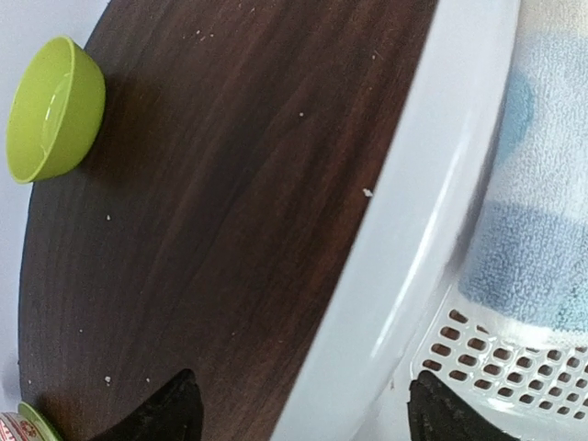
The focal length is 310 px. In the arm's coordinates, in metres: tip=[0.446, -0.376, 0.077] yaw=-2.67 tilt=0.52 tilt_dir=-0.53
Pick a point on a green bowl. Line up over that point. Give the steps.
Green bowl: at (58, 105)
Where the gripper would land: (340, 334)
Gap right in the picture ~ -0.225 m
Gap up in the picture ~ 0.157 m
Picture right, in the arm's axes = (cos(yaw), sin(yaw)) = (cos(-2.67), sin(-2.67)) = (-0.891, -0.454)
Picture up, in the arm's axes = (-sin(yaw), cos(yaw)) = (0.454, -0.891)
Move = gap right * picture right + gap up * picture up = -0.225 * (-0.891, -0.454) + 0.157 * (0.454, -0.891) = (0.272, -0.038) m
Goal = tip + move = (0.446, -0.376) + (0.272, -0.038) = (0.718, -0.414) m
Length of the move = sqrt(0.272**2 + (-0.038)**2) = 0.275 m
Already lined up (within 0.02 m)? 0.275 >= 0.02, so no
